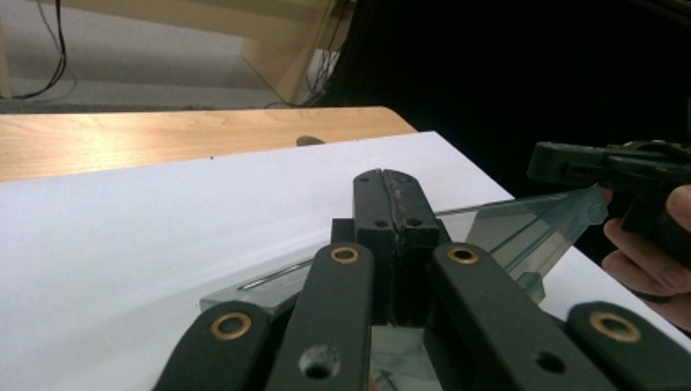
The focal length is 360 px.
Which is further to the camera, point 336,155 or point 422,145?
point 422,145

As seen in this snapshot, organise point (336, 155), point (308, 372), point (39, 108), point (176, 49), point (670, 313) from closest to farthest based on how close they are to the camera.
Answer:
1. point (308, 372)
2. point (670, 313)
3. point (336, 155)
4. point (39, 108)
5. point (176, 49)

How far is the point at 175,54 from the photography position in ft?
6.185

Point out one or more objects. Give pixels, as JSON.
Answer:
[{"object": "sloping lid", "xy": [520, 233]}]

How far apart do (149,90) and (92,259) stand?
5.315 feet

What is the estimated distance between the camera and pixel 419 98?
131.3 cm

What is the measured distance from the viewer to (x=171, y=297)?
21.2cm

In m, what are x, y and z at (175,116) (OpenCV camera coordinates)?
(-0.183, -0.085, 0.379)

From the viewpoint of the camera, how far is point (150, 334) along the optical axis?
0.192 m

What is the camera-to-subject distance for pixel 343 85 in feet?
4.997

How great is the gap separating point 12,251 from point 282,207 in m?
0.175

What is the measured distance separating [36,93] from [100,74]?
0.949ft

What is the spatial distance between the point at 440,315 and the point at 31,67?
1.876m

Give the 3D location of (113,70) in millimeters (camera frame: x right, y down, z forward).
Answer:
(-1038, -559, 1567)

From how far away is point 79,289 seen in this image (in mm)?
194

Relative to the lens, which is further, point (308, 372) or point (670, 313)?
point (670, 313)

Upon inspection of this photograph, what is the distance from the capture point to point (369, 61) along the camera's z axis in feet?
4.777

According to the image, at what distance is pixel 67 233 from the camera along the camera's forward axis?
21.4 cm
